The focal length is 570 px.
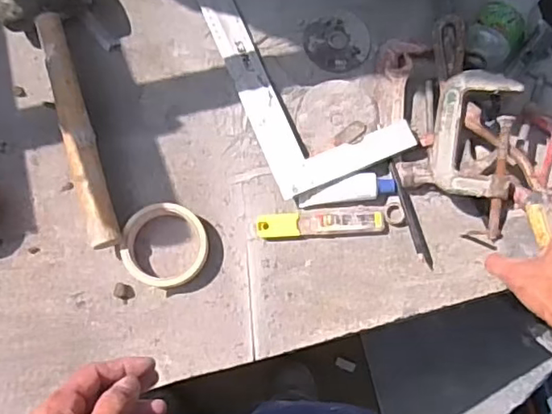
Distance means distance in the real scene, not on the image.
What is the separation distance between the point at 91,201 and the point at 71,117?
0.334 feet

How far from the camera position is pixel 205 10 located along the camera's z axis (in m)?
0.728

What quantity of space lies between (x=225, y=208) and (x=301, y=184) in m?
0.096

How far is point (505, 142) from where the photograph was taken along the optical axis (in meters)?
0.611

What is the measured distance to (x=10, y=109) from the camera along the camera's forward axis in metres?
0.709

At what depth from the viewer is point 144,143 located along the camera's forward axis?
2.282 feet

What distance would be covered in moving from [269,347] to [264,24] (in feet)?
1.306

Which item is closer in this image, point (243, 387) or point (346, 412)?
point (346, 412)

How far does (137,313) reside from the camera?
0.656m

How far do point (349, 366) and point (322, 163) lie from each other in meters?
0.867

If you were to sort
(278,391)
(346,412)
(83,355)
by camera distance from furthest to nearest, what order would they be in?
1. (278,391)
2. (83,355)
3. (346,412)

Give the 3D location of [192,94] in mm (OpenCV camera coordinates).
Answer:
(-101, -137, 711)

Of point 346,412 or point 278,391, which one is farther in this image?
point 278,391

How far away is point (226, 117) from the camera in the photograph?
2.306ft

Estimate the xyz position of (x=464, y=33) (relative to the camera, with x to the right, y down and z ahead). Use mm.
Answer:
(229, -211, 686)

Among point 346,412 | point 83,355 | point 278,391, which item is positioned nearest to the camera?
point 346,412

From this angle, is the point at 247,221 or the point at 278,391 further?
the point at 278,391

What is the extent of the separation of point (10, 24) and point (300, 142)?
36.6 cm

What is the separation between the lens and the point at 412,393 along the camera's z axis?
1283mm

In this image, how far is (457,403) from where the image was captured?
1.184 meters

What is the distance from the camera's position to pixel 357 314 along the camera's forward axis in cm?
65.5

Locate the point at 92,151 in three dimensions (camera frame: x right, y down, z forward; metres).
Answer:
(-0.204, -0.062, 0.658)

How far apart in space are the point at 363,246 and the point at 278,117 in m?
0.185
